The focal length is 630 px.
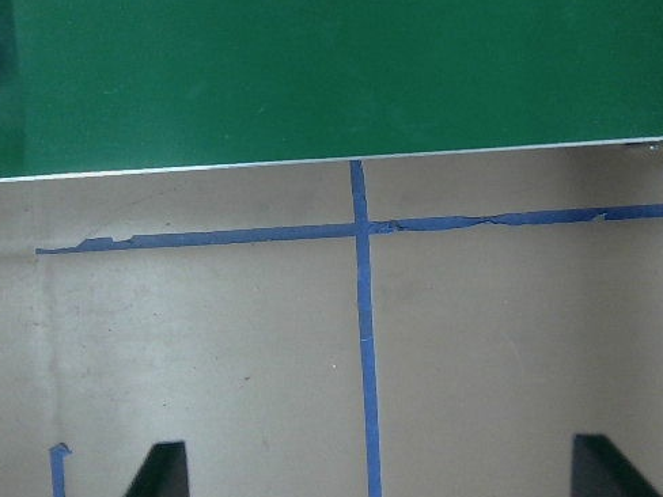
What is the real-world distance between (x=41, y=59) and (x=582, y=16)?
13.68 inches

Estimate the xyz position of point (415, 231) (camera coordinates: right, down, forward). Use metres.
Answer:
(0.064, -0.013, 0.478)

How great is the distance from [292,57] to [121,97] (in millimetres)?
113

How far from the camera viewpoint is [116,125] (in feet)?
1.32

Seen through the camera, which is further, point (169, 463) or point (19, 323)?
point (19, 323)

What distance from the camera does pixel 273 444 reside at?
49.8cm

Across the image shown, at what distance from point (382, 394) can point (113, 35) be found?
321 mm

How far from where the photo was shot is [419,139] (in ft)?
1.30

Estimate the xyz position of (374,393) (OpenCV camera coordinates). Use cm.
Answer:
(3.3, 11.2, 49.1)

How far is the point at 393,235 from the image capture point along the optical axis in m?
0.48

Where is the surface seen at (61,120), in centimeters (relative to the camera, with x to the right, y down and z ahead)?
(-17.5, -8.3, 40.4)

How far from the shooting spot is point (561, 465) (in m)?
0.49

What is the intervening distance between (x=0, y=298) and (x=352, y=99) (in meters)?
0.32

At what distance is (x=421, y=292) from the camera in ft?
1.58

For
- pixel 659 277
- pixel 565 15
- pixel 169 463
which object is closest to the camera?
pixel 169 463

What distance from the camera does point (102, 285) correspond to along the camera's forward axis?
0.49 metres

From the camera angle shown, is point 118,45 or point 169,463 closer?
point 169,463

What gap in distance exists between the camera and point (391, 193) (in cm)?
47.6

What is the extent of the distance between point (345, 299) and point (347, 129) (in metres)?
0.14

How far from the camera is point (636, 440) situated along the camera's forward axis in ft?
1.61

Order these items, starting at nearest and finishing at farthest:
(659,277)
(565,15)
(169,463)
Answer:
(169,463) → (565,15) → (659,277)

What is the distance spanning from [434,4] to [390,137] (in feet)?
0.29
